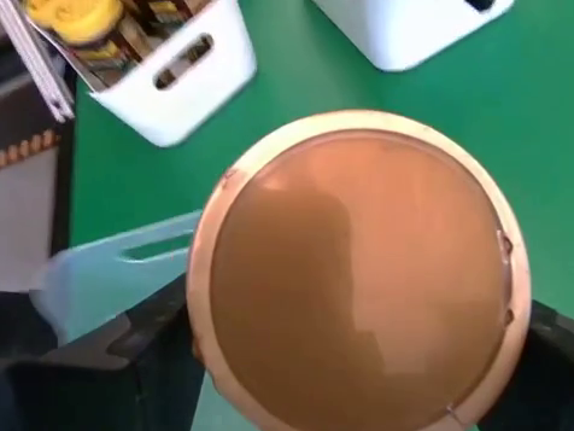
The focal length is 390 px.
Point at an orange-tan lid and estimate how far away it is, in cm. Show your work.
Location: (359, 279)
Opposite edges: (188, 272), (528, 272)
Span in pixels = 528 - 188 = 340 px
Real span: about 6.1 cm
Depth = focal length * real span / span in pixels = 390 * 6.1 / 340 = 7.0 cm
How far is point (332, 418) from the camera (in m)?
0.067
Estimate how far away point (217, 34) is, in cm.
32.4
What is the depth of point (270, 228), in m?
0.071
